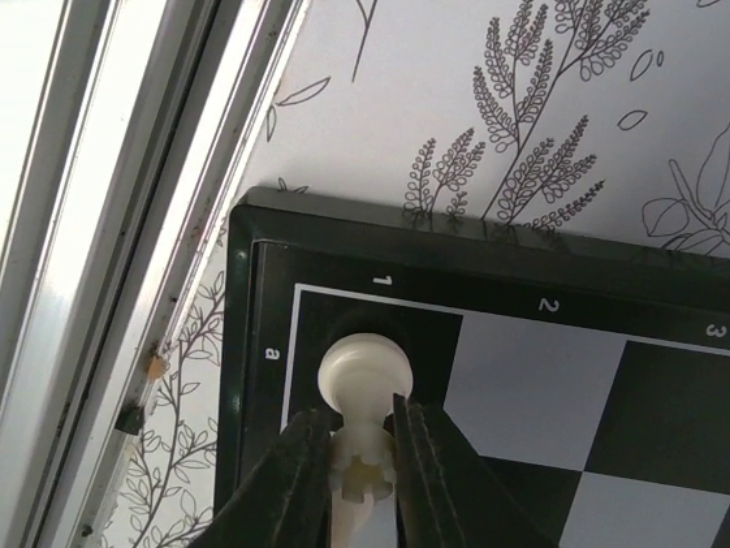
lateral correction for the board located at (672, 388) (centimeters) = right by 5.8
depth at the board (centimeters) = 10.9
